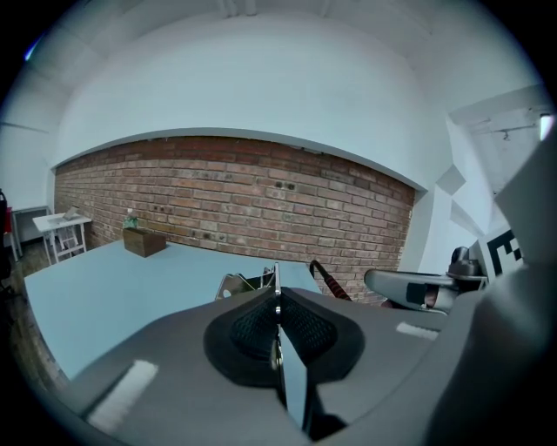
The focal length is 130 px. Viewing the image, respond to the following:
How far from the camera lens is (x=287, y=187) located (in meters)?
0.720

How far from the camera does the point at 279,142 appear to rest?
635 millimetres

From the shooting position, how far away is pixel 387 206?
78.4 cm

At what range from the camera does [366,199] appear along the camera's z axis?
76.5 centimetres

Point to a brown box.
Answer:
(144, 241)

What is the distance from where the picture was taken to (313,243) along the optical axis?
782mm

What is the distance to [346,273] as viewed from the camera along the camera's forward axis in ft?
2.743

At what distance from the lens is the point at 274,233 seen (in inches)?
29.66

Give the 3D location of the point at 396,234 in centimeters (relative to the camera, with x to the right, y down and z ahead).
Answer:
(93.6, 9.2, 82.6)

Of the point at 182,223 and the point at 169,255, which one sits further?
the point at 182,223

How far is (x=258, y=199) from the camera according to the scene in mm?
719

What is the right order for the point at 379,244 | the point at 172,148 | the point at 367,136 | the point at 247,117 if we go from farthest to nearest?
1. the point at 379,244
2. the point at 172,148
3. the point at 367,136
4. the point at 247,117

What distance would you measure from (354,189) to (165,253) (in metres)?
1.164

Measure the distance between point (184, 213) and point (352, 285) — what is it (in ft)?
4.126

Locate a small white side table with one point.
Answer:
[60,228]

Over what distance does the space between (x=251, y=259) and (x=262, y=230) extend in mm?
180

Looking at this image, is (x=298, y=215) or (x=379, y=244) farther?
(x=379, y=244)

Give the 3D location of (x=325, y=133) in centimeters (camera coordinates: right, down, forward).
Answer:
(23.9, -44.7, 55.8)

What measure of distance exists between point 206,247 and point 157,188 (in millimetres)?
513
